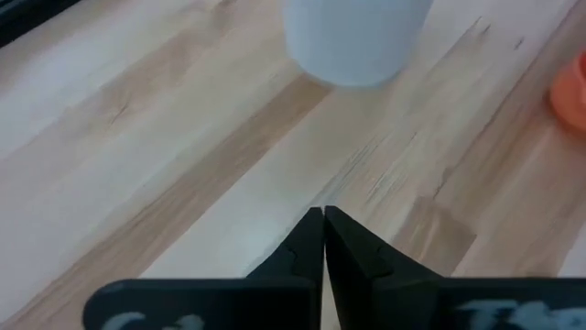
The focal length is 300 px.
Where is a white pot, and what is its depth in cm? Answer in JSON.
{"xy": [351, 36], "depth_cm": 17.4}
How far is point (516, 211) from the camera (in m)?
0.179
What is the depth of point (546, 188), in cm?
18.4
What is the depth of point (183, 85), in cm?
21.9
